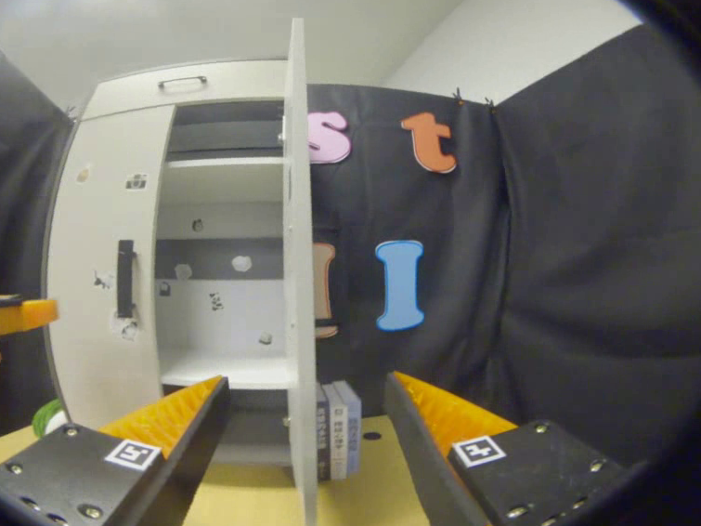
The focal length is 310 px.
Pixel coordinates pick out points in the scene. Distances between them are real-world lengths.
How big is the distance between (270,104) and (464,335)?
2.993ft

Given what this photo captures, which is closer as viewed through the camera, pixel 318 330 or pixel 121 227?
pixel 121 227

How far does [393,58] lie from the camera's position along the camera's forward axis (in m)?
1.80

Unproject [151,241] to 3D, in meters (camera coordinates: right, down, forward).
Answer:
(-0.336, -0.041, 0.425)

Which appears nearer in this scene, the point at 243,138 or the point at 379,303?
the point at 243,138

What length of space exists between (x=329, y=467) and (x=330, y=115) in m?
1.18

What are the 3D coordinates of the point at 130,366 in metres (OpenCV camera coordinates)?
(-0.388, 0.221, 0.400)

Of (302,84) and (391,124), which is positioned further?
(391,124)

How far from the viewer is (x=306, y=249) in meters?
0.24

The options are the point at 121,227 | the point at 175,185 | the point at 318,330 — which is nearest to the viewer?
the point at 121,227

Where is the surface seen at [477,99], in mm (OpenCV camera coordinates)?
(616, -825, 1087)

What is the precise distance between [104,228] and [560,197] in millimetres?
1141

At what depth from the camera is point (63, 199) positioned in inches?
14.26

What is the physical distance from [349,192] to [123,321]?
72.3 cm

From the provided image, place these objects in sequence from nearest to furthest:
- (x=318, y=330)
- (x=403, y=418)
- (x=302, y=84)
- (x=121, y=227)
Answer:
(x=403, y=418), (x=302, y=84), (x=121, y=227), (x=318, y=330)

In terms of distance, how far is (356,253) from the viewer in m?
0.88

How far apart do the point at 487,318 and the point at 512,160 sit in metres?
0.62

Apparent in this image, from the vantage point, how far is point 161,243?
688 millimetres

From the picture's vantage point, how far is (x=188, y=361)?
0.57 meters

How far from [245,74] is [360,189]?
20.21 inches

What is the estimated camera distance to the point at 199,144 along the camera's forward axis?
631 millimetres

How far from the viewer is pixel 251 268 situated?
0.74m

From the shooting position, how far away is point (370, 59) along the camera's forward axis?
1813 mm
